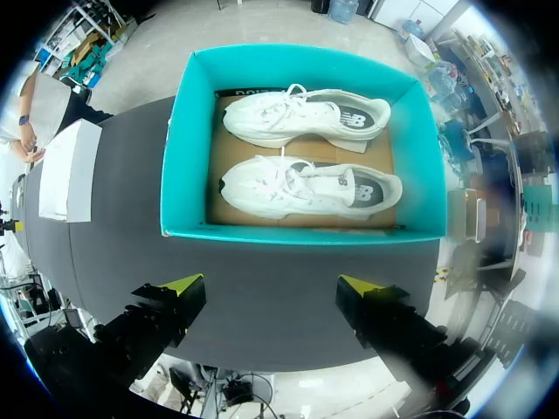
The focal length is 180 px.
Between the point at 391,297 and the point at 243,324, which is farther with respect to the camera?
the point at 243,324

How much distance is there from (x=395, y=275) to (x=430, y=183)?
23.5cm

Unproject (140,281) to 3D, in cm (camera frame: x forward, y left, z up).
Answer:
(34.8, 33.3, -17.4)

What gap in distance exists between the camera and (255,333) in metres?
0.351

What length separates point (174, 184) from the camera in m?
0.215

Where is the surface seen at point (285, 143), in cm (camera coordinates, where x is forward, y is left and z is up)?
(32.8, -2.2, 12.7)

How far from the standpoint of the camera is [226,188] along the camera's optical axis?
0.937ft

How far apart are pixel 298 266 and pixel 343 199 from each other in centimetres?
15.9

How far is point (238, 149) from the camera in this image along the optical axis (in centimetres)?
33.6

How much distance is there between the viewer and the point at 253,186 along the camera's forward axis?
278mm

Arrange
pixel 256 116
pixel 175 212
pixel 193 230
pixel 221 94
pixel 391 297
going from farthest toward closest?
1. pixel 221 94
2. pixel 256 116
3. pixel 193 230
4. pixel 175 212
5. pixel 391 297

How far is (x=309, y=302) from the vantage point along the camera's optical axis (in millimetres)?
349

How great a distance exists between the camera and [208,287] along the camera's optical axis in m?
0.349

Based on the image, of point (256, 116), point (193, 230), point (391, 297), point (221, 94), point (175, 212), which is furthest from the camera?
point (221, 94)

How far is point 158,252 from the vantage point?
0.347m

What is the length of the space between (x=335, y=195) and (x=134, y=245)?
451mm

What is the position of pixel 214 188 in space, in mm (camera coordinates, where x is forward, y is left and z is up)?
(337, 112, 45)

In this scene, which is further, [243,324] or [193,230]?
[243,324]

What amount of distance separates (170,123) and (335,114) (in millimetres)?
237

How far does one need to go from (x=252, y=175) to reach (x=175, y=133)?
0.133m

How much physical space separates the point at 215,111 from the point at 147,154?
0.627 ft

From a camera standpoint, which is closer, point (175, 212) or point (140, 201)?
point (175, 212)

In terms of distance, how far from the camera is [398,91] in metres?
0.242
